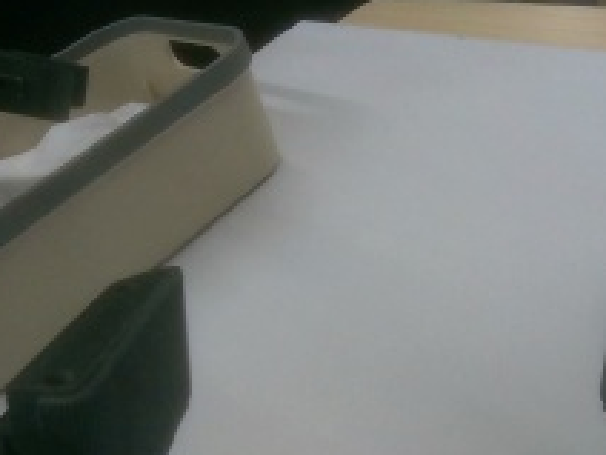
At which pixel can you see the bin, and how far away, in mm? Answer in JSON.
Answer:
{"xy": [92, 193], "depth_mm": 343}

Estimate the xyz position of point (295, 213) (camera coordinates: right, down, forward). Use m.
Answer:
(-0.004, -0.008, 0.384)

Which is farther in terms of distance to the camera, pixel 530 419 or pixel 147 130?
pixel 147 130

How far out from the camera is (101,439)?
68mm

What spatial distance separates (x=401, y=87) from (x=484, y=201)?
0.156 meters

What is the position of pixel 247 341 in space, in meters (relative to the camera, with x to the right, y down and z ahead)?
(-0.028, 0.058, 0.314)

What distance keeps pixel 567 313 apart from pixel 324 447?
11.8cm

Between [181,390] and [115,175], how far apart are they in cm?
27.2

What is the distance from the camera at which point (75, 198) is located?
1.106ft

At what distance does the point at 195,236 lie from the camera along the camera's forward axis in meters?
0.402

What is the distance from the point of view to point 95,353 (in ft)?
0.242

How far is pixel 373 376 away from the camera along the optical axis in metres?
0.271

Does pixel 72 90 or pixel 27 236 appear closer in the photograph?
pixel 72 90

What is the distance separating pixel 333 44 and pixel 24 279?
1.124ft

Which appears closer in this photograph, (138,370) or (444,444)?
(138,370)

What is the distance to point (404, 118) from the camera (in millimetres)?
426

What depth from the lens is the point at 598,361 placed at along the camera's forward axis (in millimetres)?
237

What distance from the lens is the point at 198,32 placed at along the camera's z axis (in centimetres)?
43.6
